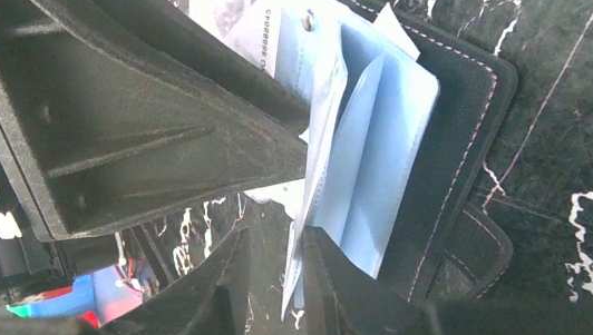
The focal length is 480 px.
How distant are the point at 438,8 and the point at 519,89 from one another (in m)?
0.031

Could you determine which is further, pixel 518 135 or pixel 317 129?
pixel 317 129

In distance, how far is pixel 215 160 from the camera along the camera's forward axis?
0.152 metres

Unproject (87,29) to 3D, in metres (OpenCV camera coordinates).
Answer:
(-0.051, -0.034, 0.117)

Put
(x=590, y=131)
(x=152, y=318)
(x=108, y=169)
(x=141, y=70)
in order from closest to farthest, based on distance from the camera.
(x=152, y=318) → (x=590, y=131) → (x=141, y=70) → (x=108, y=169)

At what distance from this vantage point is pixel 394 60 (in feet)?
0.446

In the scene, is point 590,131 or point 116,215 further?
point 116,215

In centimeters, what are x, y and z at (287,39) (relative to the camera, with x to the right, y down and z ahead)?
(-0.3, -4.4, 16.8)

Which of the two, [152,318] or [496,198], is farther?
[496,198]

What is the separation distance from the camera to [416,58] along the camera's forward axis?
13.5cm

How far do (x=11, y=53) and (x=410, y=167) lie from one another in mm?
112

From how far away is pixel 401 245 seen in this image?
165mm

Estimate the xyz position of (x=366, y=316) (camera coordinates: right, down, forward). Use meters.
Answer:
(0.011, 0.023, 0.075)

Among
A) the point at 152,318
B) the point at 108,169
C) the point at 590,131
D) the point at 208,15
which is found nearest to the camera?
the point at 152,318

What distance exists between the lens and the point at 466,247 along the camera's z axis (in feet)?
0.469

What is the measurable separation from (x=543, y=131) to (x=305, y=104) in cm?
8.1

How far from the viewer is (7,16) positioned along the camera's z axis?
0.116 meters

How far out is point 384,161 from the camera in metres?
0.149

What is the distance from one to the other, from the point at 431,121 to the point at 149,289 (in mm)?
401

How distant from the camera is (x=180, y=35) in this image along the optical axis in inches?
6.43

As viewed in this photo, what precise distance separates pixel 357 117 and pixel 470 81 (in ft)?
0.106

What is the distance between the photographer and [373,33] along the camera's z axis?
0.459 ft

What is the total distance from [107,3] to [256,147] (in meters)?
0.068
